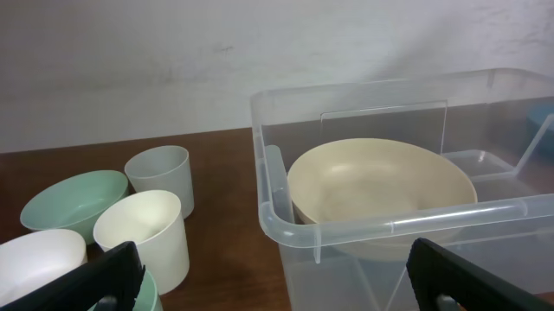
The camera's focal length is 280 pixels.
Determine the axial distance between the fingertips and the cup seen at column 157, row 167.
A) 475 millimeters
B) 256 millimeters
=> B) 256 millimeters
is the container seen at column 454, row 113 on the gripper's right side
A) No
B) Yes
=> B) Yes
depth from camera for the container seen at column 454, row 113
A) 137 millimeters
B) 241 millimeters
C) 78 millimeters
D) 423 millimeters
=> D) 423 millimeters
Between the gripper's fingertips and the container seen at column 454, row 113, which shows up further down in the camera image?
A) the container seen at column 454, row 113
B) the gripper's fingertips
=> B) the gripper's fingertips
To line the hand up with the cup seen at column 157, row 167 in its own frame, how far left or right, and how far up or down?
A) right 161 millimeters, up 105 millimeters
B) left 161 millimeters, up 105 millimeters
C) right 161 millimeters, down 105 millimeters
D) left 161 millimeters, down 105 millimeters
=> D) left 161 millimeters, down 105 millimeters
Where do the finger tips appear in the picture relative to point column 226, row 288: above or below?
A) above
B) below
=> A) above
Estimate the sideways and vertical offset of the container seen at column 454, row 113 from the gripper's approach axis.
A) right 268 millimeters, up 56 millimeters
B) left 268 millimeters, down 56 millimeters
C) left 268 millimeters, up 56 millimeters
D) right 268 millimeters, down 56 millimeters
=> D) right 268 millimeters, down 56 millimeters
